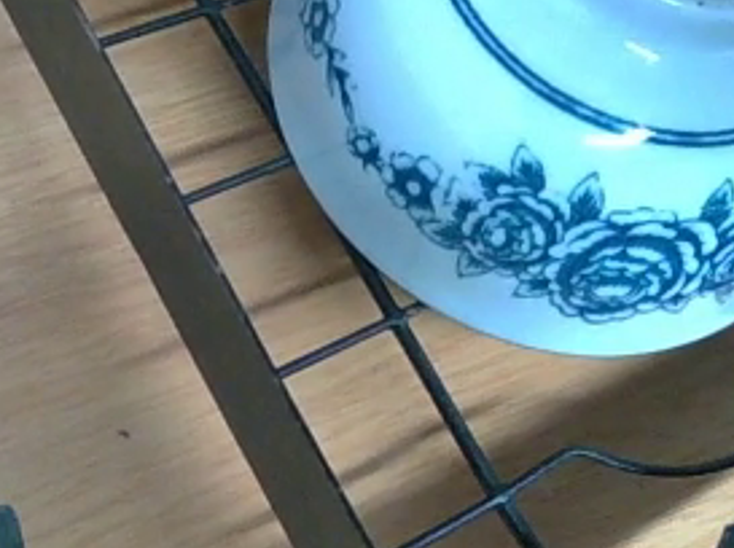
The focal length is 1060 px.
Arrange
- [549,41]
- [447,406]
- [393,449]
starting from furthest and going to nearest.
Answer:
1. [393,449]
2. [447,406]
3. [549,41]

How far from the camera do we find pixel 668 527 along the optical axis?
21.1 cm

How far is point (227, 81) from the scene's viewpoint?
22.3 centimetres

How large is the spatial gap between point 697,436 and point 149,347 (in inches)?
4.41

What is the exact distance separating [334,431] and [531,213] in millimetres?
65

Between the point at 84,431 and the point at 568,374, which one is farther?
the point at 568,374

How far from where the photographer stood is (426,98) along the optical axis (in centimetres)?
16.3

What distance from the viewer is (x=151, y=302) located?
20.5 cm

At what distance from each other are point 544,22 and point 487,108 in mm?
15

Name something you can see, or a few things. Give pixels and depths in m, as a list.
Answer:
- bowls [582,76]: 0.155 m

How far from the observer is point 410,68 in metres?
0.16

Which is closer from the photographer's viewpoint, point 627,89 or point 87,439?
point 627,89

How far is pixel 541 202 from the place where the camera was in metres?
0.16

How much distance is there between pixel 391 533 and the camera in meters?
0.20

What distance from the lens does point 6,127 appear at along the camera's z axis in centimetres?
21.1

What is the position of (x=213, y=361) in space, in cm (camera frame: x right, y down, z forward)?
(-2.4, 1.3, 16.3)

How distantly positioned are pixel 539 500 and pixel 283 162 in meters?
0.08

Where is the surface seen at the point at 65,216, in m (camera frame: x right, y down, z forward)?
(-0.060, -0.012, 0.207)
